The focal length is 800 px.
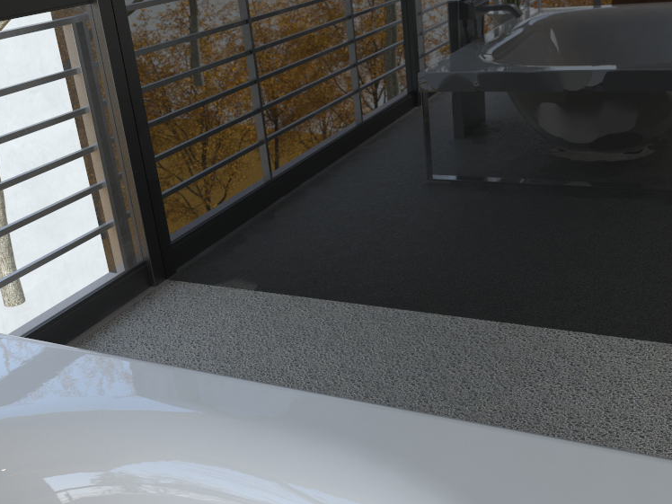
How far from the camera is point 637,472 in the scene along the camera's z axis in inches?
37.8

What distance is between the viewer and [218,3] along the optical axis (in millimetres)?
2351

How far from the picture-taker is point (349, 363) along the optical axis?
87.9 inches

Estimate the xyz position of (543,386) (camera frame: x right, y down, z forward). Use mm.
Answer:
(526, 340, 2031)

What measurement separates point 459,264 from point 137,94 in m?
1.20

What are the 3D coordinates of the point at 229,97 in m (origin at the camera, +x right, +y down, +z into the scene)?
(-0.33, -0.48, 2.47)

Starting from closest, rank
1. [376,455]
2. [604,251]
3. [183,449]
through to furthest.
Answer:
[376,455]
[183,449]
[604,251]

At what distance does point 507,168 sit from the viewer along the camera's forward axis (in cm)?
216

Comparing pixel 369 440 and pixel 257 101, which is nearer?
pixel 369 440

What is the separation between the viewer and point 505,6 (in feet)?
6.53

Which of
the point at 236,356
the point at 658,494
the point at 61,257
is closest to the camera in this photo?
the point at 658,494

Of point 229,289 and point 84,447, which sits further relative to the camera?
point 229,289

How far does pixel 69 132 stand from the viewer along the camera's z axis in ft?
14.1

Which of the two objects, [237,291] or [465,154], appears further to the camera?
[237,291]

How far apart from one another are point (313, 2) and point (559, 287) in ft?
3.46

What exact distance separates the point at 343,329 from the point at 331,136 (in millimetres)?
582

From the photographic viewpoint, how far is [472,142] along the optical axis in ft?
7.14

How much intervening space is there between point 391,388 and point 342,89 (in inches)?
33.7

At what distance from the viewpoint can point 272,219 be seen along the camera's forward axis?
2582 mm

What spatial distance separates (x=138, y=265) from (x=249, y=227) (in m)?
0.45

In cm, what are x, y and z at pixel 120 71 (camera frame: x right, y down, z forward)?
(-71, -59, 259)

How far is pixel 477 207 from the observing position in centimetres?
224

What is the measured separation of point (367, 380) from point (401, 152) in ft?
2.14
